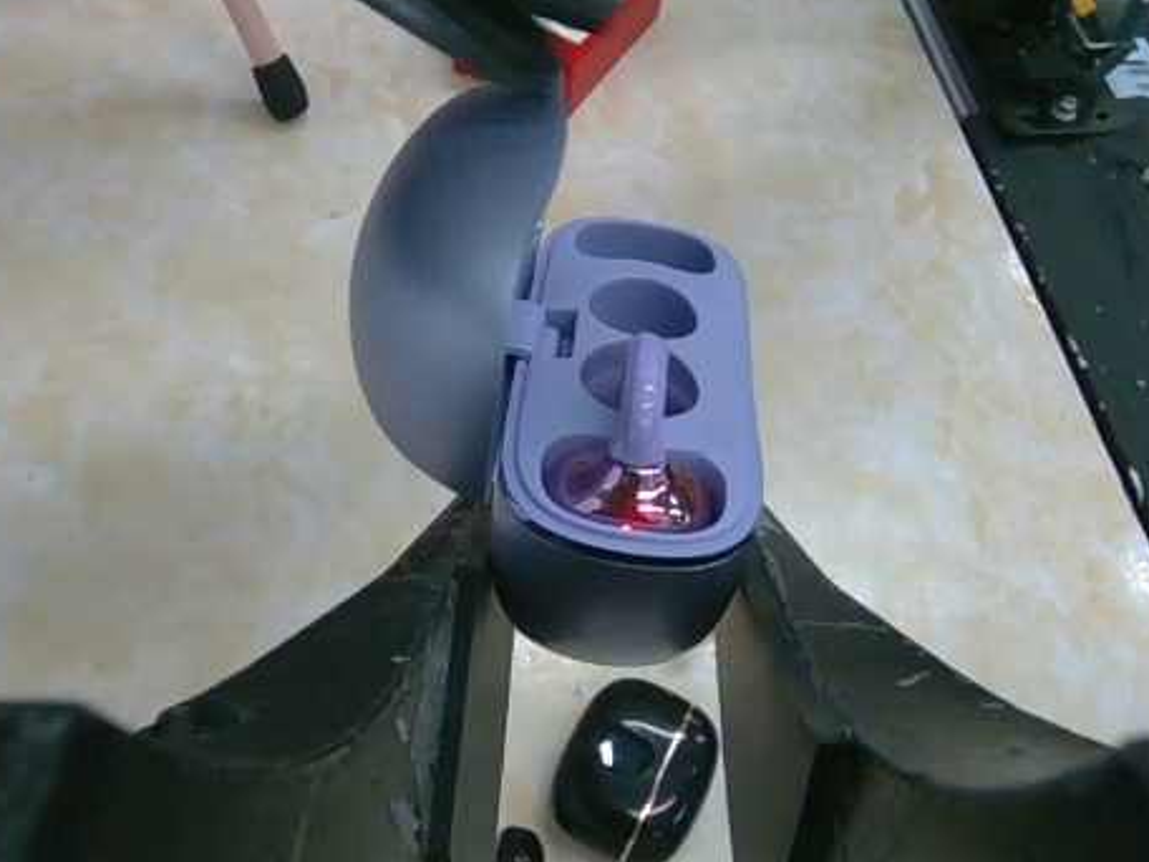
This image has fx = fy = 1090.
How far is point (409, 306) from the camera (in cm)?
11.1
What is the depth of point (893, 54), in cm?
56.7
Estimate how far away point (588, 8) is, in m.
0.111
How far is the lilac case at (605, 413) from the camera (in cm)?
11.5
